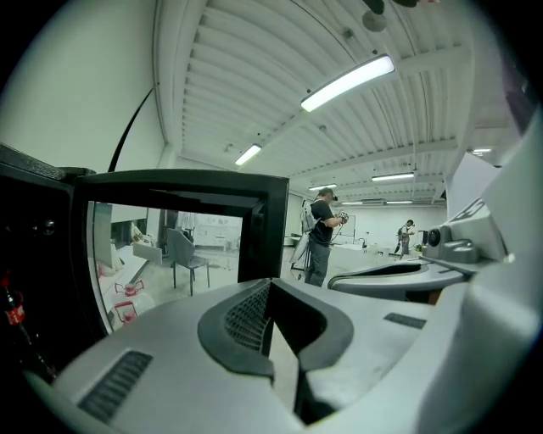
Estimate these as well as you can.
Is pixel (292, 170) or is pixel (341, 148) the farther one from the camera?
=> Pixel (292, 170)
Tell me how far it is between pixel (341, 148) and pixel (355, 130).
=> 0.71 m
So which is further, pixel (173, 162) or pixel (369, 120)?
=> Pixel (173, 162)
Relative to the camera, is pixel (324, 168) farther off than pixel (355, 130)? Yes or no?
=> Yes
Pixel (243, 142) closer than 4 m to the lens? Yes or no?
=> Yes
Please estimate how far pixel (369, 120) lies from pixel (173, 162).
=> 4.80 m
